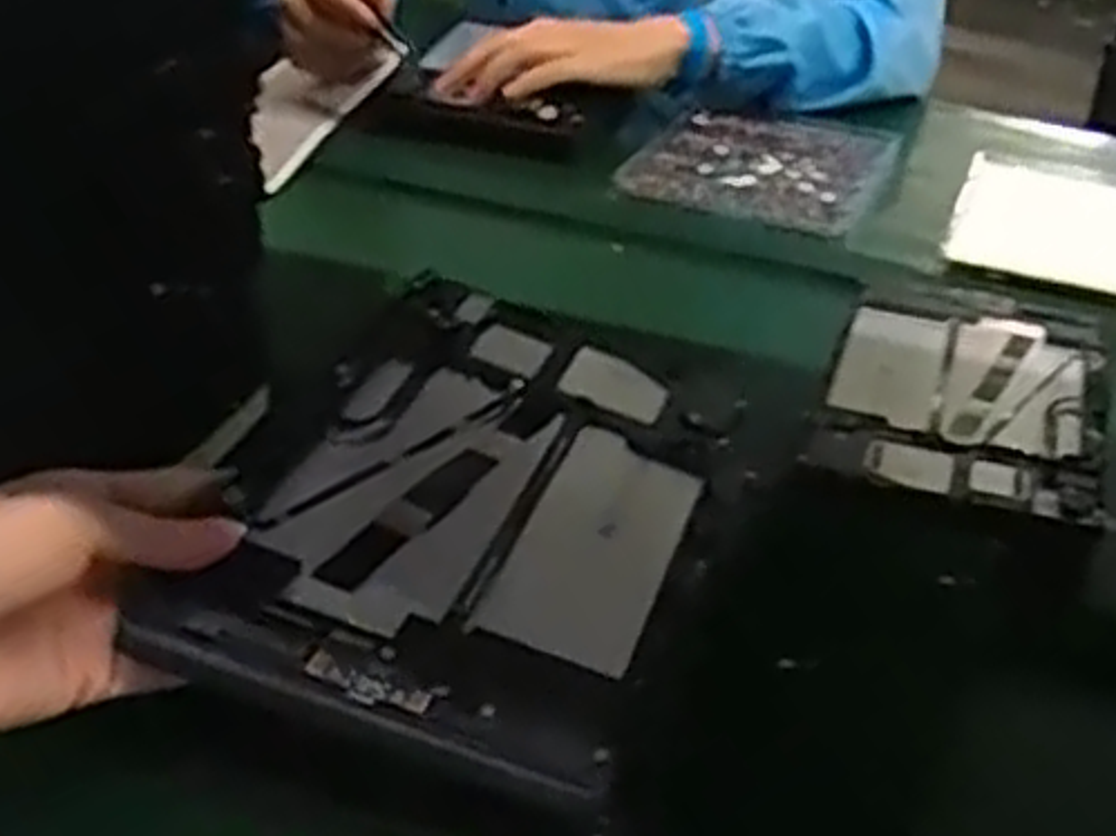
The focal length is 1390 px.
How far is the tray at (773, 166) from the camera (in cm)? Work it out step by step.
Endpoints: (646, 142), (881, 189)
Real span ≈ 17.5 cm
Span in the image = sqrt((881 - 646)^2 + (189 - 142)^2) = 240 px
Depth = focal length * real span / span in the image = 1390 * 17.5 / 240 = 101.4 cm
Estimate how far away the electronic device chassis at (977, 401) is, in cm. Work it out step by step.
Endpoints: (802, 456), (1114, 522)
Real span ≈ 17.0 cm
Span in the image = sqrt((1114 - 802)^2 + (522 - 456)^2) = 319 px
Depth = focal length * real span / span in the image = 1390 * 17.0 / 319 = 74.1 cm
